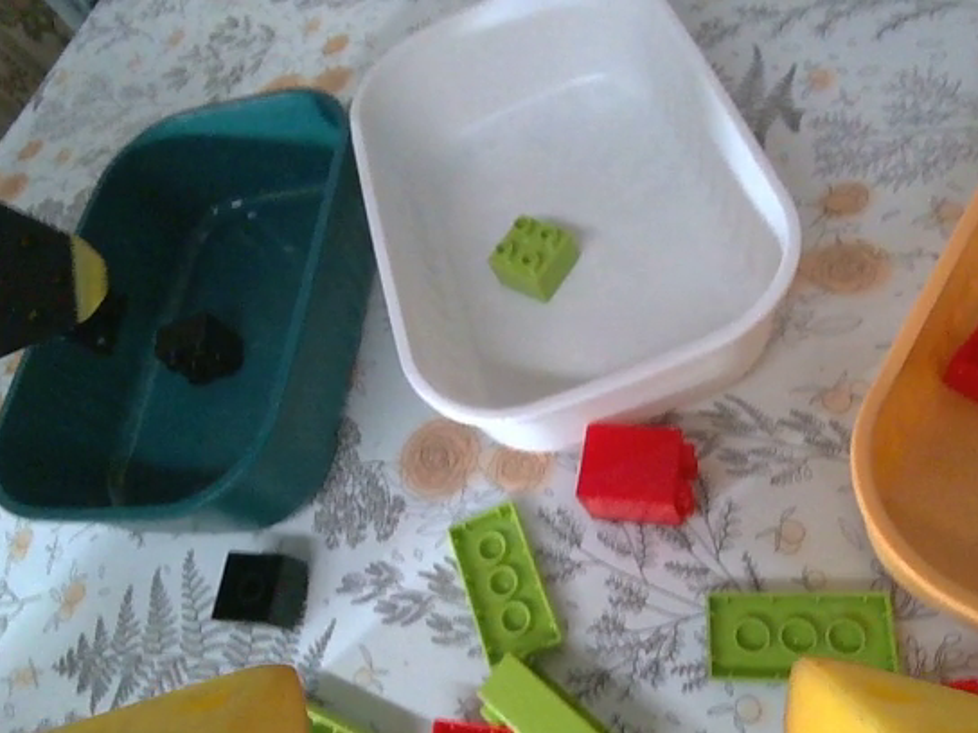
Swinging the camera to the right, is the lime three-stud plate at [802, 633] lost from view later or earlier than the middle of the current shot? later
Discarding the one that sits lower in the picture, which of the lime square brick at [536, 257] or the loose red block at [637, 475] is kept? the lime square brick
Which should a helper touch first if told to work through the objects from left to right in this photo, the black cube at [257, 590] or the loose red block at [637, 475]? the black cube
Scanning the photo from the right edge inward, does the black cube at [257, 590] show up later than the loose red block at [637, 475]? yes
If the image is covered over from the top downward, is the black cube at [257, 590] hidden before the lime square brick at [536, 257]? no
